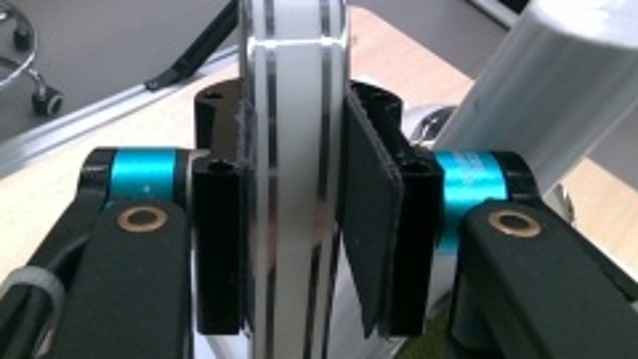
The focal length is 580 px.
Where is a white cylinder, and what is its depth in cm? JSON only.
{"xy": [591, 70], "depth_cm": 7.5}
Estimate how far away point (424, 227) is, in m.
0.07
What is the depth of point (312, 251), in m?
0.09
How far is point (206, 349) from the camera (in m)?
0.29
